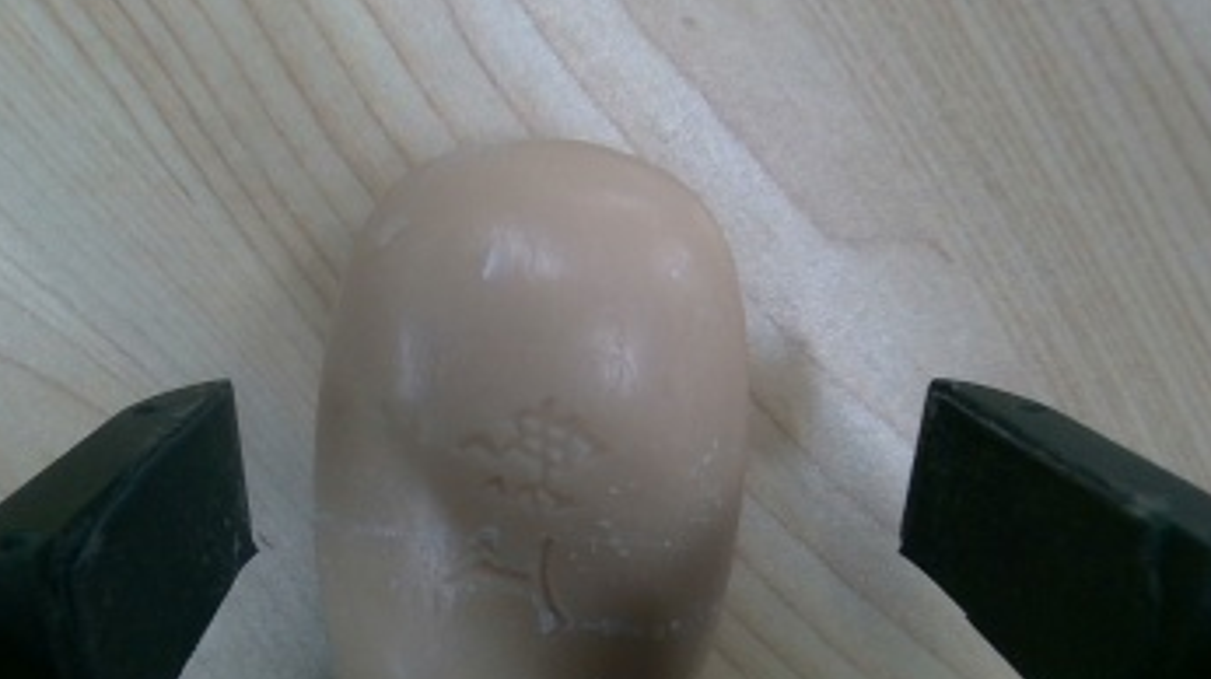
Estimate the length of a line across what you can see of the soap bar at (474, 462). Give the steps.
Real size ≈ 5.5 cm
Endpoints: (315, 453), (738, 477)
Size in the image = √((738 − 315)² + (477 − 453)²) = 424 px
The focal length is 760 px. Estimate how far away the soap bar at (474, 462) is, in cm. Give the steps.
Depth = focal length × real size ÷ size in the image = 760 × 5.5 ÷ 424 = 9.9 cm
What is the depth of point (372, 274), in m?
0.09
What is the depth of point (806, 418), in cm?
11.8
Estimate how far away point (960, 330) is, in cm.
11.5
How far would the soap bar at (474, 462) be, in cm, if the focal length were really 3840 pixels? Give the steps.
Depth = focal length × real size ÷ size in the image = 3840 × 5.5 ÷ 424 = 49.8 cm
